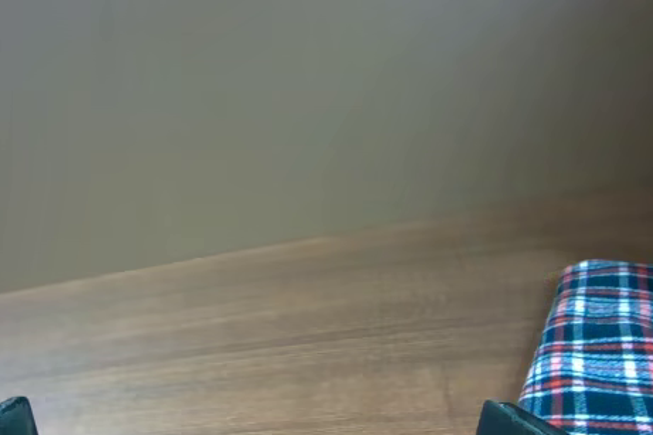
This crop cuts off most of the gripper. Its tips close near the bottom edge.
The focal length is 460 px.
Q: How far apart sideways are the gripper tips and the plaid shirt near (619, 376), and in what direction in inches? Just the number. Positive means left.
A: -8.3
Q: how far till the fingertips are even with the plaid shirt
Report lengths in inches. Just the number.
A: 5.8
